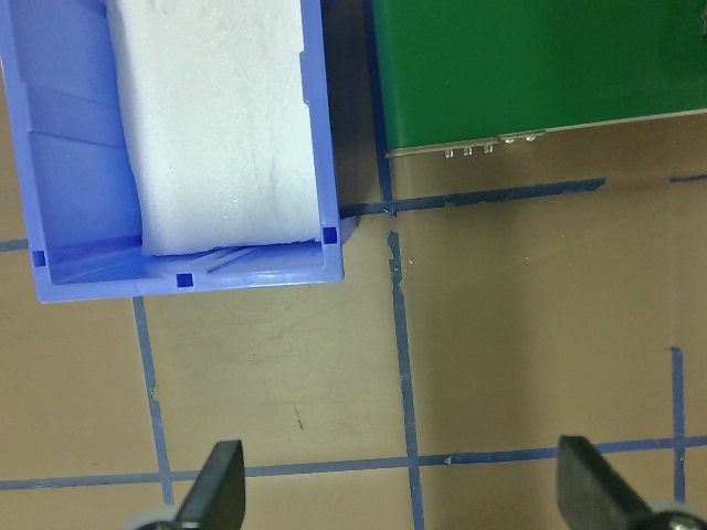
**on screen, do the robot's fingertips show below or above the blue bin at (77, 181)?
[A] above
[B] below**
[B]

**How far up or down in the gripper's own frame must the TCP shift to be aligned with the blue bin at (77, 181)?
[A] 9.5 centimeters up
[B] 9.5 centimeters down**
[A]

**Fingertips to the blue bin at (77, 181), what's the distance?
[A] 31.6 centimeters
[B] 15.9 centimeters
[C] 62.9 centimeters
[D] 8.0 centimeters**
[A]

